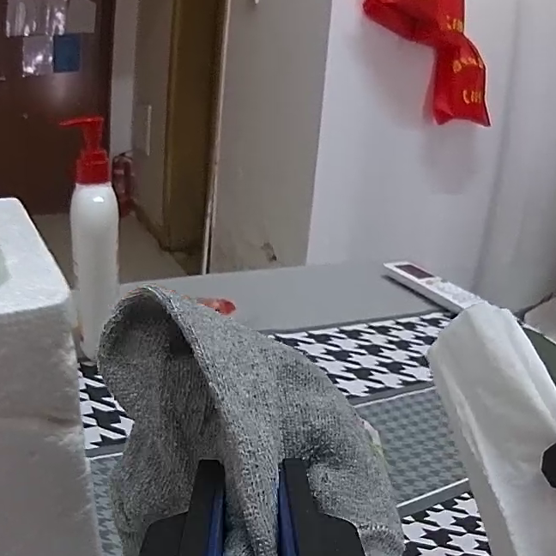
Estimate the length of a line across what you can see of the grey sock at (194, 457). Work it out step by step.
Actual size ~ 7.0 cm
Edges: (111, 490), (345, 399)
Size in pixels = sqrt((345 - 111)**2 + (490 - 399)**2) = 251 px
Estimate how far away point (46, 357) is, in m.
0.16
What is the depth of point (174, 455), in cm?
13.3
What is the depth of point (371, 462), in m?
0.14
